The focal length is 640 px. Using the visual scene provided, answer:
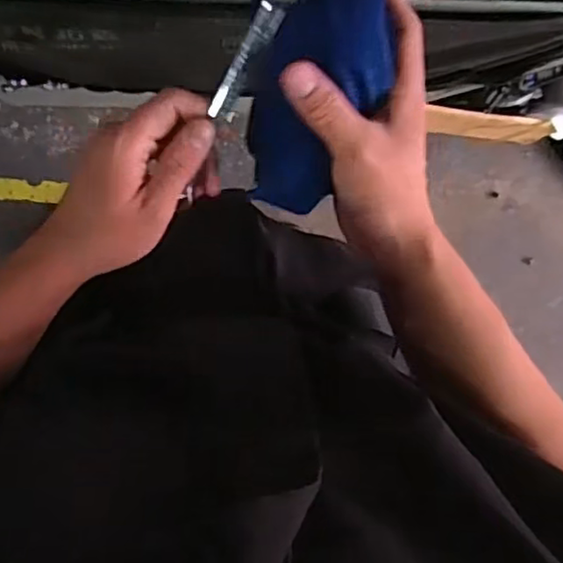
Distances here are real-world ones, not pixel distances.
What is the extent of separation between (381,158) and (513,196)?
1.288 m

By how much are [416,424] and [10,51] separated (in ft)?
1.400

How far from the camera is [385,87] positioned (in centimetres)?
36.3

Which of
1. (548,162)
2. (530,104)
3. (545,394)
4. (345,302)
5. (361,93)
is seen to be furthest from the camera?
(548,162)

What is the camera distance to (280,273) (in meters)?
0.456

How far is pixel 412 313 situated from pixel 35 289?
22.3 centimetres

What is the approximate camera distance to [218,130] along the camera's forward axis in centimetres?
37.6

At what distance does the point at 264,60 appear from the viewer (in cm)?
35.2

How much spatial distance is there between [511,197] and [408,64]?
1.264 metres

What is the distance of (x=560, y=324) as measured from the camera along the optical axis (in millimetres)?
1599

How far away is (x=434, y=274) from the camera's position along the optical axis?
1.226ft

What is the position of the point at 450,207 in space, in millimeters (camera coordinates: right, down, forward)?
(410, -183, 1594)

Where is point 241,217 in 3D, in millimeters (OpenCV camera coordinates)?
(-30, -48, 475)

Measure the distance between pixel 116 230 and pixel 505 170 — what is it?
1.328m

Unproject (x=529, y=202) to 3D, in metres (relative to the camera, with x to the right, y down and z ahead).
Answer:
(0.575, -0.187, 1.533)

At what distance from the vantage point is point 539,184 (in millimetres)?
1520

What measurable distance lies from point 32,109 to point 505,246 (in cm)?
112.8

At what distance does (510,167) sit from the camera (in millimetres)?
1516

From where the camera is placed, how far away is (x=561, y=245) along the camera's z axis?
1565 mm

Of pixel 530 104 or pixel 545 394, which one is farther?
pixel 530 104

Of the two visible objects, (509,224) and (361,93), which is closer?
(361,93)

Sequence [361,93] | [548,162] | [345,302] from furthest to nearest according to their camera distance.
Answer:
[548,162] > [345,302] > [361,93]

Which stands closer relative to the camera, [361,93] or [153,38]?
[361,93]
